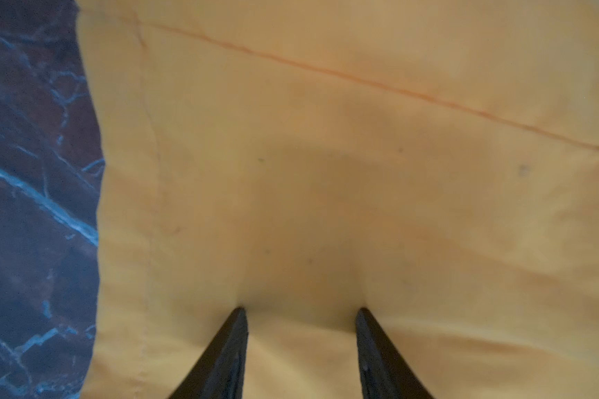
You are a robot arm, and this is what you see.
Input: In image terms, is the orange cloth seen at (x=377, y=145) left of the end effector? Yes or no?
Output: no
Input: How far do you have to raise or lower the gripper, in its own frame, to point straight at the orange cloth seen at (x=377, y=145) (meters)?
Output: You'd move 0.064 m up.
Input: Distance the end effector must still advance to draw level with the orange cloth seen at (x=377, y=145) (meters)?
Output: 0.019 m from the fingertips.
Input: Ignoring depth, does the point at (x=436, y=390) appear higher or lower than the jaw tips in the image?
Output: In the image, the point at (x=436, y=390) appears lower than the jaw tips.
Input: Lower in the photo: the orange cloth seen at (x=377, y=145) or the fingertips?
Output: In the photo, the fingertips appear lower than the orange cloth seen at (x=377, y=145).
